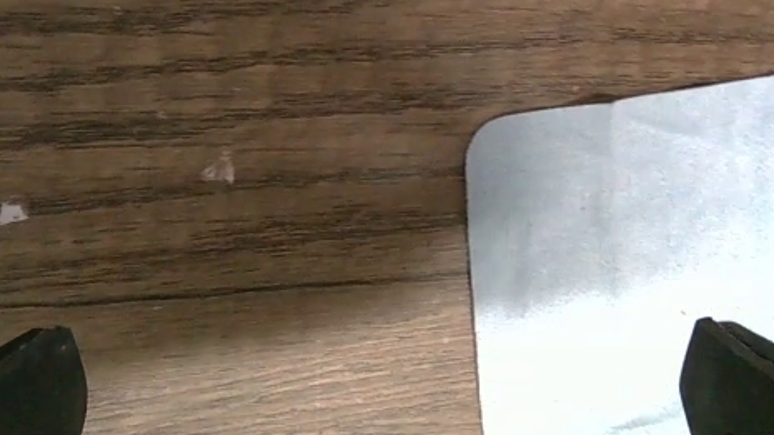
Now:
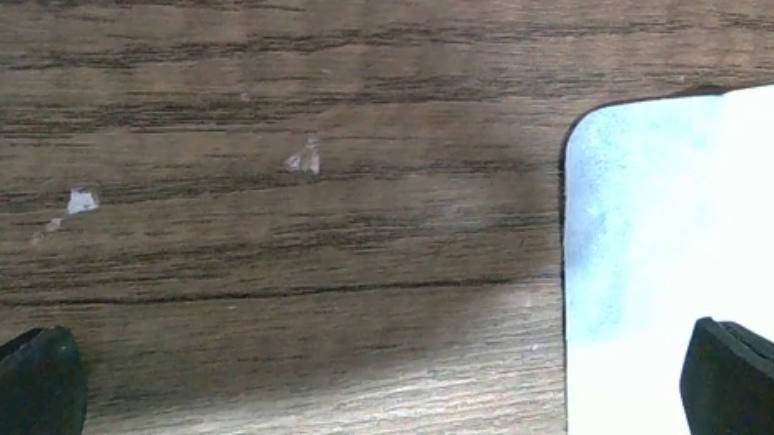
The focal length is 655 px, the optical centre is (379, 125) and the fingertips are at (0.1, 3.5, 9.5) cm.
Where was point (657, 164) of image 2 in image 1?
[554, 168]
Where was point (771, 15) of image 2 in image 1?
[658, 29]
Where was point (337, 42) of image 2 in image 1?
[247, 63]
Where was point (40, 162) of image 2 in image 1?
out of view
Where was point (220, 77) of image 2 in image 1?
[138, 97]
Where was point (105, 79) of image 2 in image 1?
[31, 101]
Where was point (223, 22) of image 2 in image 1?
[140, 47]
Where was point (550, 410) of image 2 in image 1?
[463, 399]
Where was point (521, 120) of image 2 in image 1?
[423, 130]
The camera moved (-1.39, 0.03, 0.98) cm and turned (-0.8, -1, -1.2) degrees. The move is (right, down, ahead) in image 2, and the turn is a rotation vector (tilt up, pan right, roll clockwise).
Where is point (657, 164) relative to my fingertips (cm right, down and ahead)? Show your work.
Same point in image 1: (554, 168)
Lens distortion: small
Corrected for the turn = (554, 168) rotated by (0.8, 1, 1.2) degrees = (565, 163)
Disparity in x = 565 - 657 = -92 px
Pixels from centre = 565 - 379 = 186 px
Depth = (focal length * move right - pixels from centre * move ahead) / disparity = (655 * (-1.39) - 186 * 0.98) / (-92) = (-910.45 - 182.28) / (-92) = -1092.73 / (-92) = 11.9 cm
Right of the camera = (x - centre x) * depth / focal length = (657 - 379) * 11.9 / 655 = 5.1 cm
Down from the camera = (y - centre y) * depth / focal length = (164 - 125) * 11.9 / 655 = 0.7 cm
From the fingertips = (right, down, depth) - fingertips = (5.1, 0.7, 11.9) - (0.1, 3.5, 9.5) = (5.0, -2.8, 2.4) cm
Between the fingers? no
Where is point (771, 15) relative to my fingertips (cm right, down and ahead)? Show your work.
Same point in image 1: (658, 29)
Lens distortion: small
Corrected for the turn = (658, 29) rotated by (0.8, 1, 1.2) degrees = (674, 25)
Disparity in x = 674 - 771 = -97 px
Pixels from centre = 674 - 379 = 295 px
Depth = (focal length * move right - pixels from centre * move ahead) / disparity = (655 * (-1.39) - 295 * 0.98) / (-97) = (-910.45 - 289.1) / (-97) = -1199.55 / (-97) = 12.4 cm
Right of the camera = (x - centre x) * depth / focal length = (771 - 379) * 12.4 / 655 = 7.4 cm
Down from the camera = (y - centre y) * depth / focal length = (15 - 125) * 12.4 / 655 = -2.1 cm
From the fingertips = (right, down, depth) - fingertips = (7.4, -2.1, 12.4) - (0.1, 3.5, 9.5) = (7.3, -5.6, 2.9) cm
Between the fingers? no
